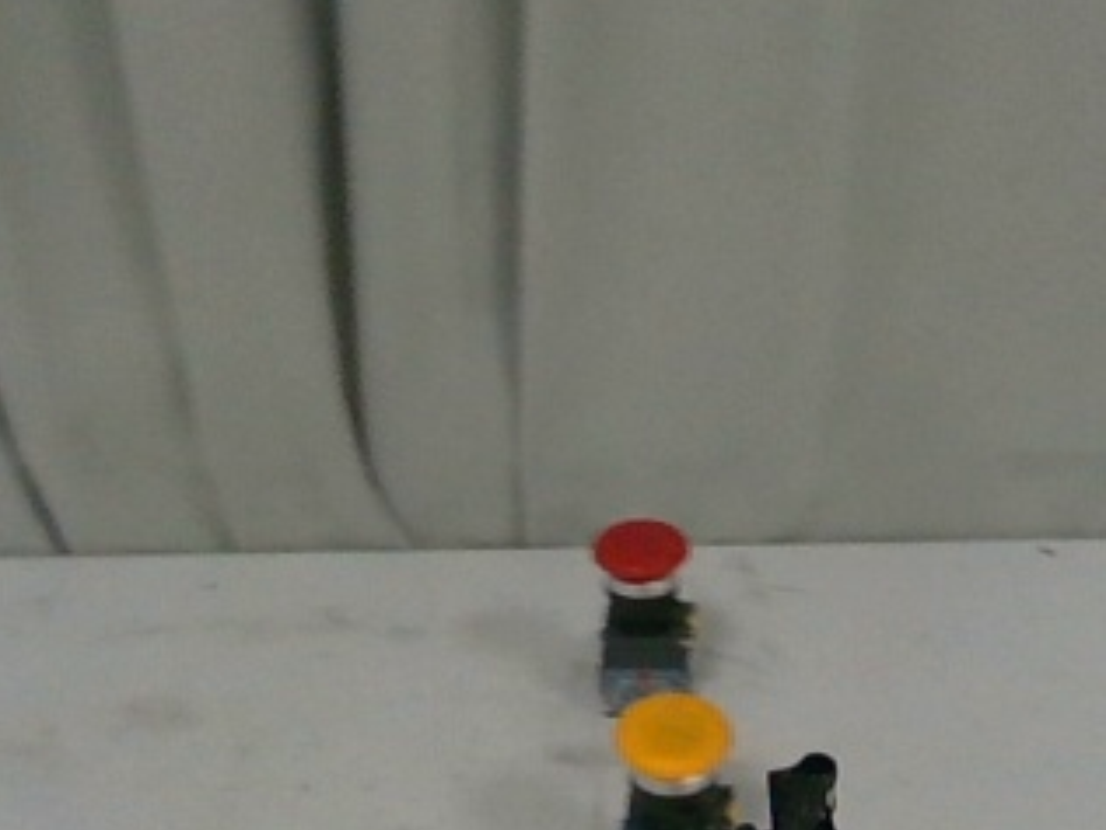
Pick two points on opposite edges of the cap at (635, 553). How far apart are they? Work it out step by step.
True size ≈ 3.5 cm
Edge pixels: (596, 553), (687, 553)
Size in pixels = 687 − 596 = 91 px
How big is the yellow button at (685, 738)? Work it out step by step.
True size ≈ 3.6 cm
Edge pixels: (617, 738), (729, 738)
Size in pixels = 729 − 617 = 112 px
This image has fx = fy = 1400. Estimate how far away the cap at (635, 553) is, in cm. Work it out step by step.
Depth = focal length × true size / size in pixels = 1400 × 3.5 / 91 = 53.8 cm
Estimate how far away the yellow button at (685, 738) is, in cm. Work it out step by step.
Depth = focal length × true size / size in pixels = 1400 × 3.6 / 112 = 45.0 cm
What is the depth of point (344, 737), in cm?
57.0
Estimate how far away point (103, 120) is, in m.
0.551
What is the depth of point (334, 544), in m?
0.679
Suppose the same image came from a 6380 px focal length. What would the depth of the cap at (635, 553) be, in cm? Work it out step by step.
Depth = focal length × true size / size in pixels = 6380 × 3.5 / 91 = 245.4 cm
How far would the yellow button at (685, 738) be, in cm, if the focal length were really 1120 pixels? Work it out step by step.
Depth = focal length × true size / size in pixels = 1120 × 3.6 / 112 = 36.0 cm
